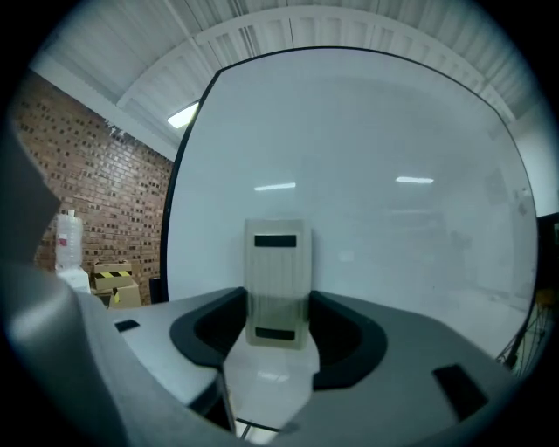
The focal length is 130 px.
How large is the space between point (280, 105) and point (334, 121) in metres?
0.090

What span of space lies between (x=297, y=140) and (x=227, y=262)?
0.561 feet

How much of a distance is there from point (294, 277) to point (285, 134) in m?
0.166

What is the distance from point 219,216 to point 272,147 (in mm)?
110

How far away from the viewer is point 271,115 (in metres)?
0.166

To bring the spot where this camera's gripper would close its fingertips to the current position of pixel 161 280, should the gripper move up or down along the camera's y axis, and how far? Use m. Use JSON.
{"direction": "down", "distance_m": 0.045}

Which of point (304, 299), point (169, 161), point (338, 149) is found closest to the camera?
point (304, 299)

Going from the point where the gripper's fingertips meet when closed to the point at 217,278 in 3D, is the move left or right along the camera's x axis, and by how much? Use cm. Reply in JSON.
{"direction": "left", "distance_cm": 6.7}

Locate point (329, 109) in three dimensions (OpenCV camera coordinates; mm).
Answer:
(73, -158, 147)

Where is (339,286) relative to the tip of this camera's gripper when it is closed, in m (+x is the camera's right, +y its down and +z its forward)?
(0.067, 0.012, 0.008)

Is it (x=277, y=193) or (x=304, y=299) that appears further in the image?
(x=277, y=193)

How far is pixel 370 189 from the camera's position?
0.397 feet

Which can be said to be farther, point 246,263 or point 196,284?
point 196,284

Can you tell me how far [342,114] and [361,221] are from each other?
0.483ft

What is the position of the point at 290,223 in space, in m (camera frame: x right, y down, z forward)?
(0.009, 0.002, 0.096)

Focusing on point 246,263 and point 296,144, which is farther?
point 296,144

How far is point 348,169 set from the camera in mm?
129

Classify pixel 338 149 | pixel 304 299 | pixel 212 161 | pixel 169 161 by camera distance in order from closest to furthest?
pixel 304 299
pixel 338 149
pixel 212 161
pixel 169 161

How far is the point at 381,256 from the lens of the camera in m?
0.109

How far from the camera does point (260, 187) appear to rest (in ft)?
0.490

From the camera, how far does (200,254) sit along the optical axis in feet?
0.509

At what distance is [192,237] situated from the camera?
6.38 inches

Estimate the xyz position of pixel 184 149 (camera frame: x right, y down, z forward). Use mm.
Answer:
(-172, -131, 196)

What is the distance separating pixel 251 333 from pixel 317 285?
7.3 cm

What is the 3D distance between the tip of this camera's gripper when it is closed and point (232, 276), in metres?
0.057

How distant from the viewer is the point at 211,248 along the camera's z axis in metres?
0.152

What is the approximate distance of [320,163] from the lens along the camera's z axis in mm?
138
